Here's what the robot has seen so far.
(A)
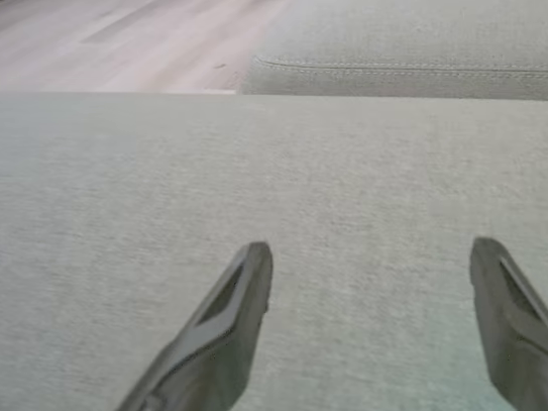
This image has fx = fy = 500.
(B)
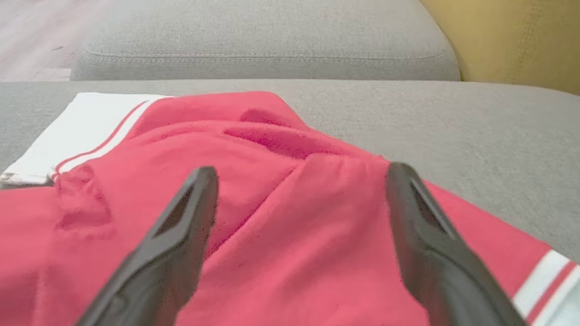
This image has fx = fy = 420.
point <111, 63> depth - 553mm
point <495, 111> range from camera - 379mm
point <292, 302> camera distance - 170mm
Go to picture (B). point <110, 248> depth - 188mm
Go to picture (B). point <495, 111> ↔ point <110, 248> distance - 338mm
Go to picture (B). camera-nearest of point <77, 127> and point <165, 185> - point <165, 185>
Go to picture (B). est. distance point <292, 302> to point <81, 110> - 272mm
